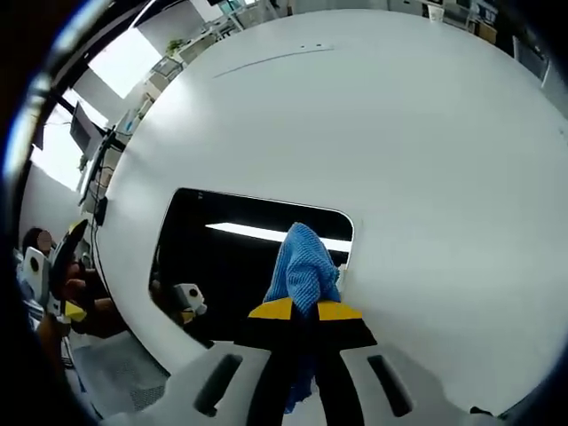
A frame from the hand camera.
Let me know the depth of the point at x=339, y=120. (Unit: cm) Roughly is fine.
17 centimetres, roughly.

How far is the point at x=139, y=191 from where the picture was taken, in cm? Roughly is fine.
The depth is 27 centimetres.

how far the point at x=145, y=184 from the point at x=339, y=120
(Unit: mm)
342 millimetres

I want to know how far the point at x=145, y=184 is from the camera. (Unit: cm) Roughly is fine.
It's roughly 27 centimetres from the lens.

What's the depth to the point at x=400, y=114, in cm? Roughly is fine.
Maybe 15 centimetres.

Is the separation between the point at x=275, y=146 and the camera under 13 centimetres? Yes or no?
no

